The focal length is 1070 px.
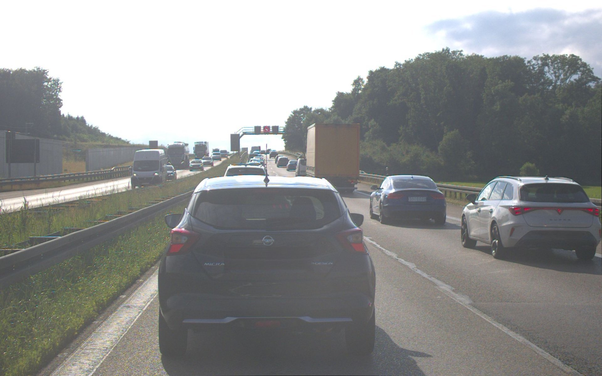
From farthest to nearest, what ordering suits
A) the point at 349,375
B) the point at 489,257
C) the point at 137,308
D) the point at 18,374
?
the point at 489,257 > the point at 137,308 > the point at 349,375 > the point at 18,374

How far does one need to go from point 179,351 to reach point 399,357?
69.4 inches

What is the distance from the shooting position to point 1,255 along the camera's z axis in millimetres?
10748

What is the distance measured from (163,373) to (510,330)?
3821 mm

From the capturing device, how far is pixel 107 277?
13042 millimetres

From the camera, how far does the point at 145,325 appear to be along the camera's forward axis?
10.6m

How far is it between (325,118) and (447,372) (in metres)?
53.0

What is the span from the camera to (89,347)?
9.20 metres

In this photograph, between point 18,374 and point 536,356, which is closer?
point 18,374

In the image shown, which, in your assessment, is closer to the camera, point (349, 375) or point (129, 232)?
point (349, 375)

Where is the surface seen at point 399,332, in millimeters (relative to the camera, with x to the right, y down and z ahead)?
(959, 1406, 10255)

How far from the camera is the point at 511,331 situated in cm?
1027

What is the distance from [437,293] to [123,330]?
4.74m

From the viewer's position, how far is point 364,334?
8.36 metres

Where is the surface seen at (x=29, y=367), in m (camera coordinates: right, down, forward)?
(-1.94, 1.31, 7.76)

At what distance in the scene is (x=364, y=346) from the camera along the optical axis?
27.5 ft

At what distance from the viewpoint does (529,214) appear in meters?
17.8

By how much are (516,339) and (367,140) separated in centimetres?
5097

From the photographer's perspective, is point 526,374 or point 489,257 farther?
point 489,257

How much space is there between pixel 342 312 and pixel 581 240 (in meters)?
10.3

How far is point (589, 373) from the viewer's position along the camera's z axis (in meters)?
8.11

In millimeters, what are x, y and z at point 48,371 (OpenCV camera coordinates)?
(-1919, 1422, 8224)

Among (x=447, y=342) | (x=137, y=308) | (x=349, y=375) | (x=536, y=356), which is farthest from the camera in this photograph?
(x=137, y=308)
